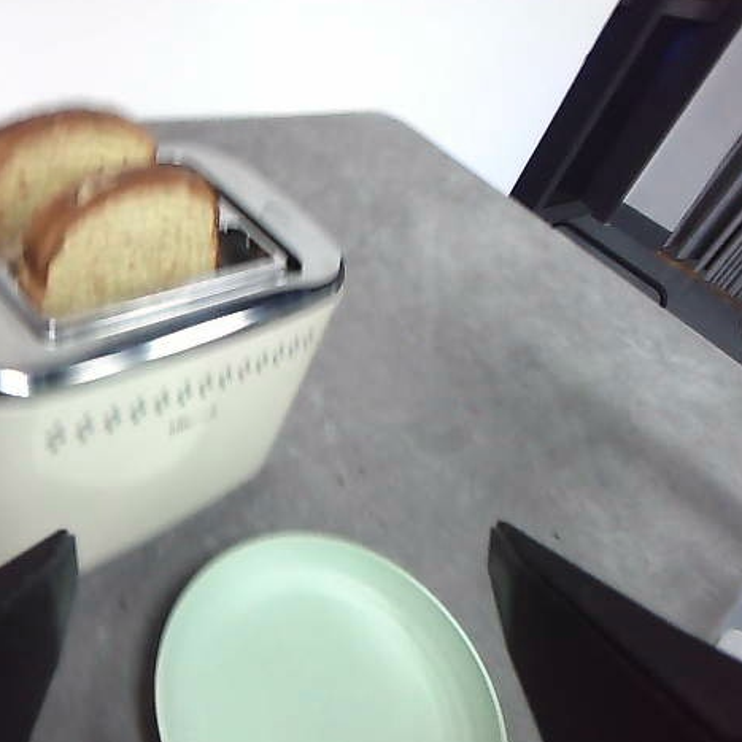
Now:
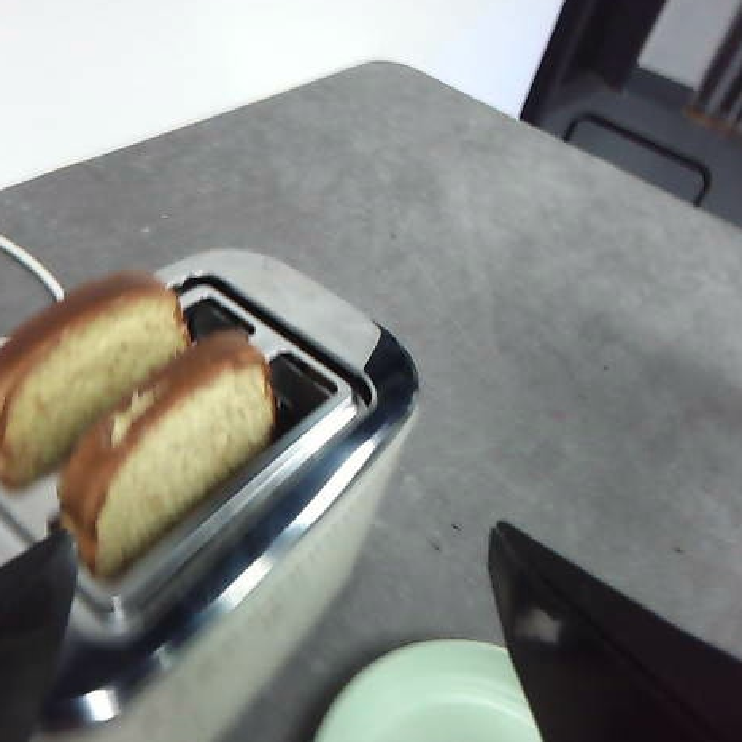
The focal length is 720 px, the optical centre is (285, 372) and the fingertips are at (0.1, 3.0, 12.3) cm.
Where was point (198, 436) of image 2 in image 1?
[148, 239]
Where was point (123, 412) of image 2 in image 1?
[90, 179]
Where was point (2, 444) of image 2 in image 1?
out of view
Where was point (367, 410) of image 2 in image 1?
[295, 284]
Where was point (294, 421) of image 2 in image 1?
[230, 265]
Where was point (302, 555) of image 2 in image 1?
[214, 366]
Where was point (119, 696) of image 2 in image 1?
[32, 383]
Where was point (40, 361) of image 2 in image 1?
[31, 136]
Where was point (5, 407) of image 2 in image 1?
out of view
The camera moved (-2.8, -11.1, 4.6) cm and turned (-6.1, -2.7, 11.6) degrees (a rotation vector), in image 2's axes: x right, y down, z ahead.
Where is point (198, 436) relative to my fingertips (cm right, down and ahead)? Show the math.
Same point in image 1: (148, 239)
Lens distortion: small
Corrected for the turn = (148, 239) rotated by (6.1, 2.7, -11.6) degrees = (148, 188)
Parallax in y = 188 - 436 = -248 px
Pixels from centre = 188 - 372 = -184 px
Depth = (focal length * move down - pixels from centre * move ahead) / parallax = (720 * (-11.1) - (-184) * 4.6) / (-248) = (-7992 - (-846.4)) / (-248) = -7145.6 / (-248) = 28.8 cm
Right of the camera = (x - centre x) * depth / focal length = (198 - 285) * 28.8 / 720 = -3.5 cm
Down from the camera = (y - centre y) * depth / focal length = (436 - 372) * 28.8 / 720 = 2.6 cm
From the fingertips = (right, down, depth) - fingertips = (-3.5, 2.6, 28.8) - (0.1, 3.0, 12.3) = (-3.6, -0.4, 16.5) cm
Between the fingers? no
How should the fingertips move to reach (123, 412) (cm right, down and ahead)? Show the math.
Same point in image 1: (90, 179)
Lens distortion: small
Corrected for the turn = (90, 179) rotated by (6.1, 2.7, -11.6) degrees = (77, 139)
Parallax in y = 139 - 412 = -273 px
Pixels from centre = 139 - 372 = -233 px
Depth = (focal length * move down - pixels from centre * move ahead) / parallax = (720 * (-11.1) - (-233) * 4.6) / (-273) = (-7992 - (-1071.8)) / (-273) = -6920.2 / (-273) = 25.3 cm
Right of the camera = (x - centre x) * depth / focal length = (123 - 285) * 25.3 / 720 = -5.7 cm
Down from the camera = (y - centre y) * depth / focal length = (412 - 372) * 25.3 / 720 = 1.4 cm
From the fingertips = (right, down, depth) - fingertips = (-5.7, 1.4, 25.3) - (0.1, 3.0, 12.3) = (-5.8, -1.6, 13.0) cm
Between the fingers? no
